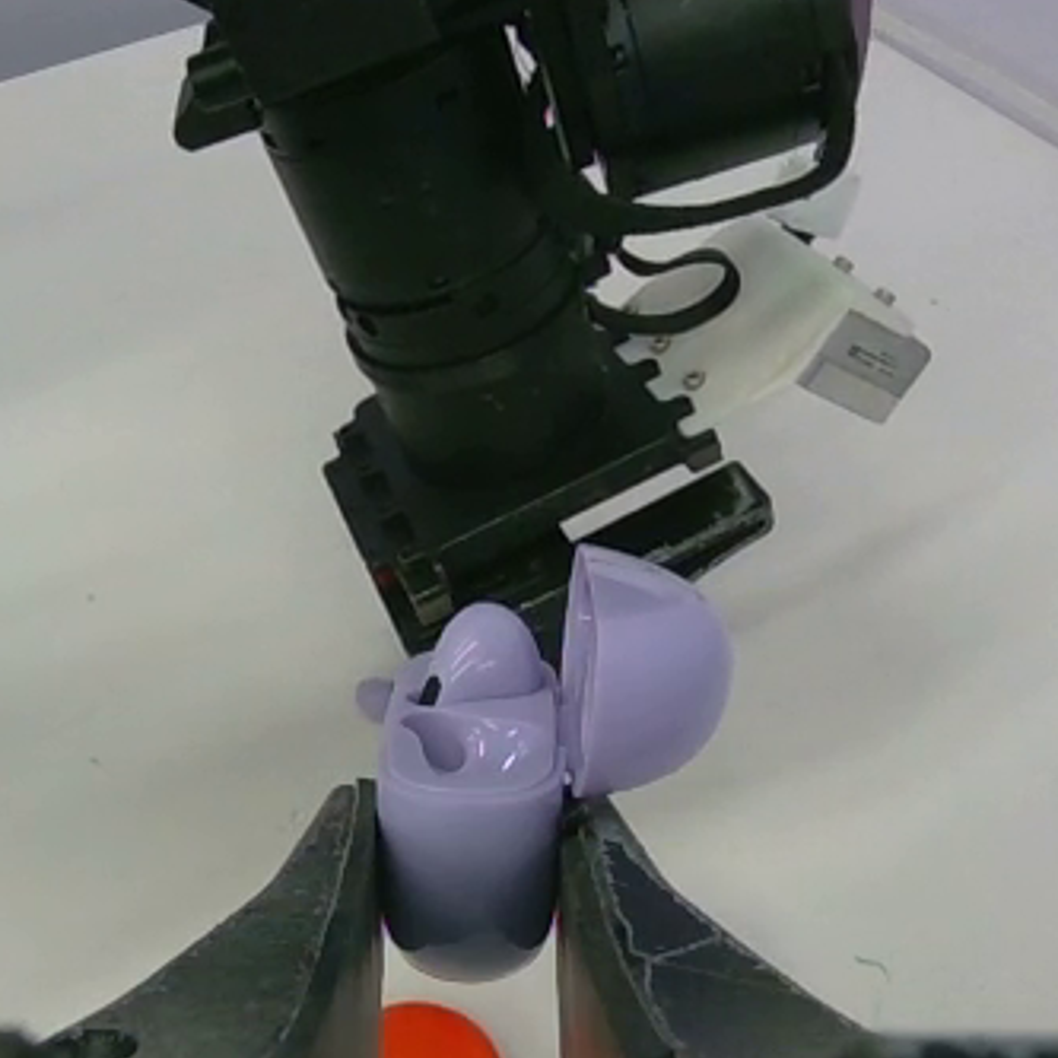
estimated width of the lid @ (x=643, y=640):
0.7 in
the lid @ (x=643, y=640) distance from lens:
5.1 in
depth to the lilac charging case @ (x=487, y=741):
5.4 in
